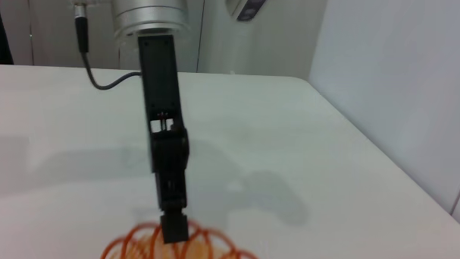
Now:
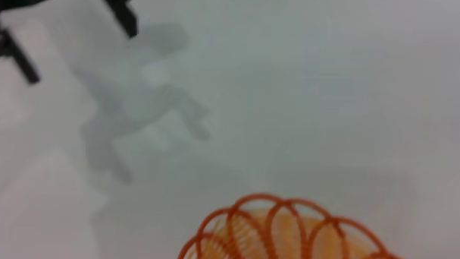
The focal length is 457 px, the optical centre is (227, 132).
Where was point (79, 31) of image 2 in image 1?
[45, 122]
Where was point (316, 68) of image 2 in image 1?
[238, 180]
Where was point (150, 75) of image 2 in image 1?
[99, 162]
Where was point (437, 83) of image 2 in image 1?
[331, 206]
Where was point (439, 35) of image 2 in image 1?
[337, 174]
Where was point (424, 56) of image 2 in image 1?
[323, 186]
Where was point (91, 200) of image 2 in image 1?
[23, 245]
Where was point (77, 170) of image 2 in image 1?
[17, 222]
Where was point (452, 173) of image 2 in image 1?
out of view
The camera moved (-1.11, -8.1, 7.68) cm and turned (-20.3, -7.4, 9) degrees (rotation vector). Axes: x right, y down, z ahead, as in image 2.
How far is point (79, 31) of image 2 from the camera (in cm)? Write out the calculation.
In image 1: (45, 122)
Lens distortion: small
With the camera's turn undone = (45, 122) rotated by (20.3, 7.4, -9) degrees = (90, -18)
Disparity in y = -18 - 31 = -49 px
Pixels from centre = -18 - 132 = -150 px
Depth = (focal length · move down - pixels from centre · move ahead) / disparity = (457 · (-8.1) - (-150) · 7.68) / (-49) = (-3701.7 - (-1152)) / (-49) = -2549.7 / (-49) = 52.0 cm
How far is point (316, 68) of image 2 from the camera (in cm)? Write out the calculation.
In image 1: (238, 180)
Lens distortion: small
With the camera's turn undone = (238, 180) rotated by (20.3, 7.4, -9) degrees = (294, 8)
Disparity in y = 8 - 68 = -60 px
Pixels from centre = 8 - 132 = -124 px
Depth = (focal length · move down - pixels from centre · move ahead) / disparity = (457 · (-8.1) - (-124) · 7.68) / (-60) = (-3701.7 - (-952.32)) / (-60) = -2749.38 / (-60) = 45.8 cm
